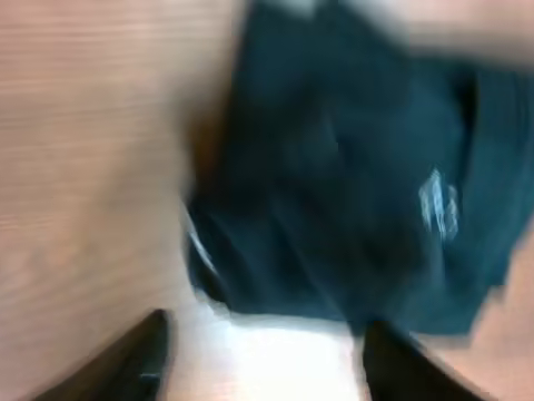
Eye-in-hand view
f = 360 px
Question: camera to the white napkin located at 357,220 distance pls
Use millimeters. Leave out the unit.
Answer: Not visible.

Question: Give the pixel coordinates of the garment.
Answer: 378,191

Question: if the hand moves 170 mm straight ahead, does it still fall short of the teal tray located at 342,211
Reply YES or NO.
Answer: Not in view.

